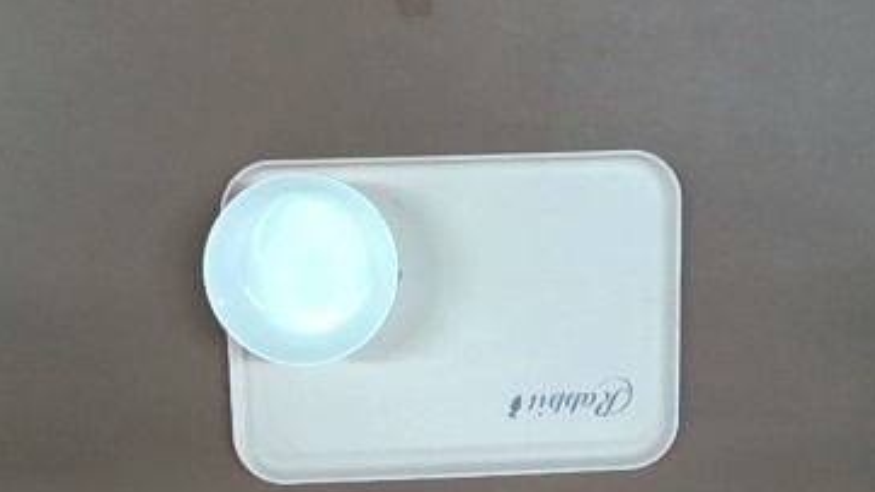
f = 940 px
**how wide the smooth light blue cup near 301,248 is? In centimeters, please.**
11.8

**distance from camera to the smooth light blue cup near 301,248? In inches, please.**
24.0

